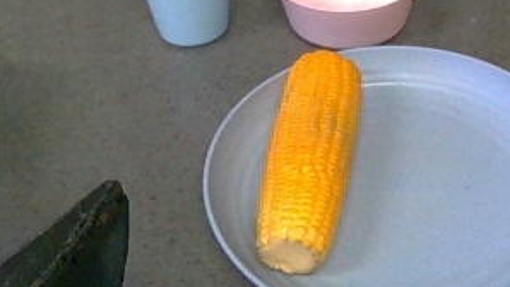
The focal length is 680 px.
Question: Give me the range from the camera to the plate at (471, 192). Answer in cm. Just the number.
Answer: 40.8

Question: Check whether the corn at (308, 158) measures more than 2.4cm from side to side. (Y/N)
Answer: Y

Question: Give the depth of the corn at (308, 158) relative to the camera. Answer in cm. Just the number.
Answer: 37.5

